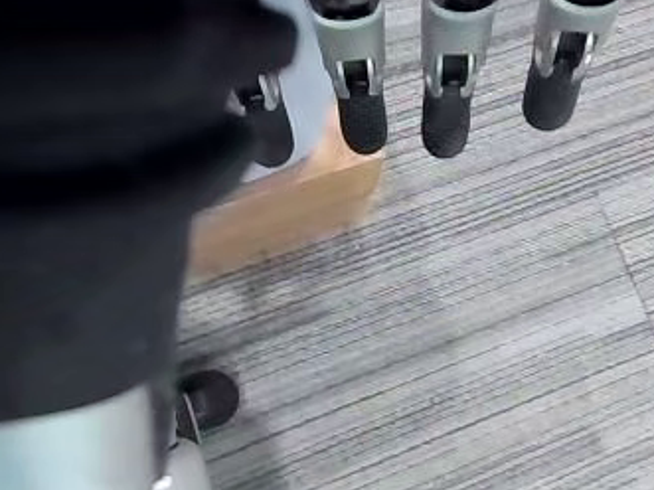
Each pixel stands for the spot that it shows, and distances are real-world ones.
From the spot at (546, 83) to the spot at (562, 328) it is 52.7 centimeters.
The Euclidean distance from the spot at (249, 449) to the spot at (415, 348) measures 19.2 centimeters.
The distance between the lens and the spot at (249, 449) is 61.0 centimeters.
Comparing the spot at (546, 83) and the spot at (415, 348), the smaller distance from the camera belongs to the spot at (546, 83).
